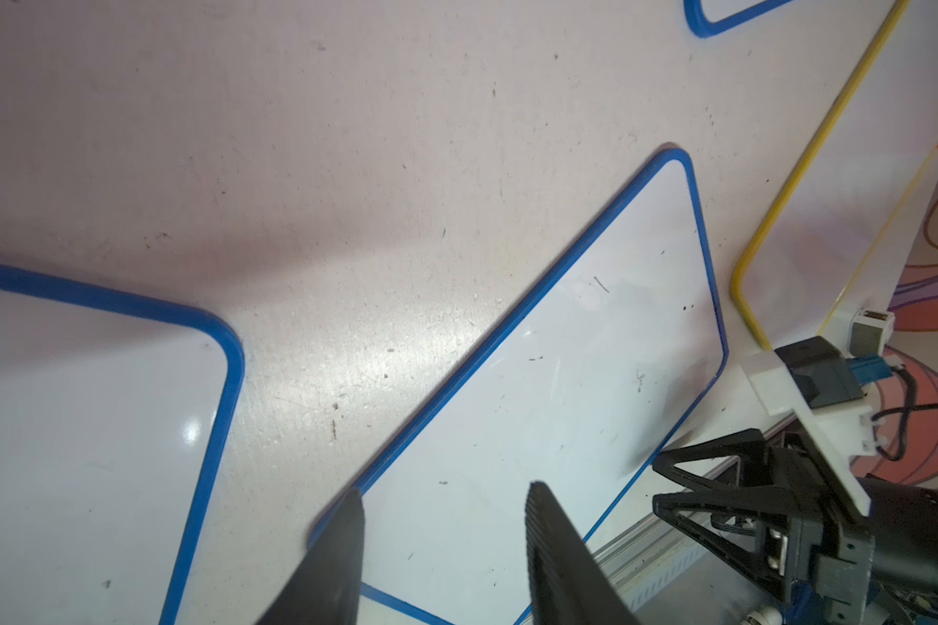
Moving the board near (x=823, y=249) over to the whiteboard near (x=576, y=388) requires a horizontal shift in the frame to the left.
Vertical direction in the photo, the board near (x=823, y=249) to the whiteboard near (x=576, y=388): down.
